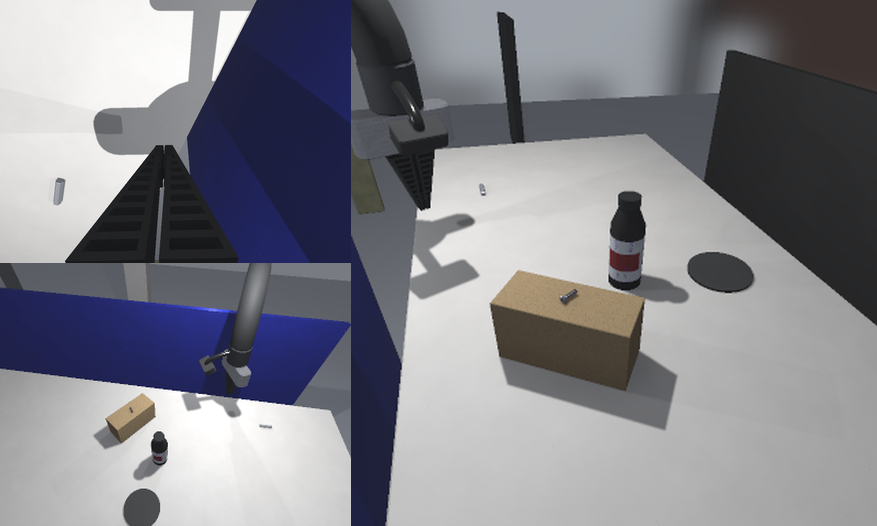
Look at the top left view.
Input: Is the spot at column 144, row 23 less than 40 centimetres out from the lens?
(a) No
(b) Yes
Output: (b) Yes
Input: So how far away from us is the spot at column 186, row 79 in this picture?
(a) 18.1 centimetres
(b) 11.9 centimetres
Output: (a) 18.1 centimetres
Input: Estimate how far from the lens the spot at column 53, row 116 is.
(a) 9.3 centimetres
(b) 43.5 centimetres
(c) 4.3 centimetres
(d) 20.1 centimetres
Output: (d) 20.1 centimetres
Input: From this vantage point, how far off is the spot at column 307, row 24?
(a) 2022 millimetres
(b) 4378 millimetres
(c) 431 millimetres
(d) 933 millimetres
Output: (c) 431 millimetres
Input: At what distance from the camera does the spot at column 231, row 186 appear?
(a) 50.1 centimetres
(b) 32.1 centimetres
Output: (a) 50.1 centimetres
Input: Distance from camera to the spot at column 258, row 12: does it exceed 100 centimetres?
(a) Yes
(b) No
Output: (b) No
